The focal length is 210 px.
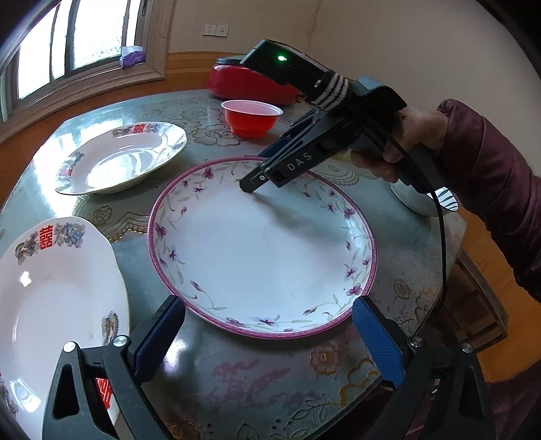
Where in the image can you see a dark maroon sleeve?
(497,189)

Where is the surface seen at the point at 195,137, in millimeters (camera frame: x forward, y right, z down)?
(331, -132, -177)

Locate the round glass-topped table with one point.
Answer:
(236, 369)

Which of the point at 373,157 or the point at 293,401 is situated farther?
the point at 373,157

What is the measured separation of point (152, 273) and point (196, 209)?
0.075 meters

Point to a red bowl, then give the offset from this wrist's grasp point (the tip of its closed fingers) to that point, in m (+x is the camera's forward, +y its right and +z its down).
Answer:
(252,116), offset (0.178, -0.028, -0.235)

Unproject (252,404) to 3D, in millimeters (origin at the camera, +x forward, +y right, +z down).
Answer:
(105, -11, 113)

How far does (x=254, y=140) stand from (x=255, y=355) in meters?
0.341

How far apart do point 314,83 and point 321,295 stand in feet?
0.530

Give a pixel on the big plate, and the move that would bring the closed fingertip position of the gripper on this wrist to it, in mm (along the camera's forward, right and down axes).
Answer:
(262, 248), offset (56, -6, -23)

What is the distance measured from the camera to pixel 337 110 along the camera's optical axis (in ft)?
0.393

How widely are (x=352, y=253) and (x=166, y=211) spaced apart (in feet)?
0.578

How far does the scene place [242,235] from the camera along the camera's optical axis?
0.192 metres

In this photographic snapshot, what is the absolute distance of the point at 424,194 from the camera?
0.821ft

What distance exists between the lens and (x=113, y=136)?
244 mm

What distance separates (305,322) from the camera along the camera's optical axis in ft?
0.456

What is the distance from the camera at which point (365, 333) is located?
9.5 centimetres

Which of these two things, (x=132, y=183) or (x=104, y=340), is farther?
(x=132, y=183)

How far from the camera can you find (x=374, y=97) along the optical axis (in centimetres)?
10.4

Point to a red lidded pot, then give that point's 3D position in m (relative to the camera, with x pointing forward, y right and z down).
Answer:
(236,83), at (0.494, -0.095, -0.457)

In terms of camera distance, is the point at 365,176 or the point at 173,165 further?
the point at 365,176

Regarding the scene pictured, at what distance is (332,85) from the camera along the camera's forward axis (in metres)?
0.105
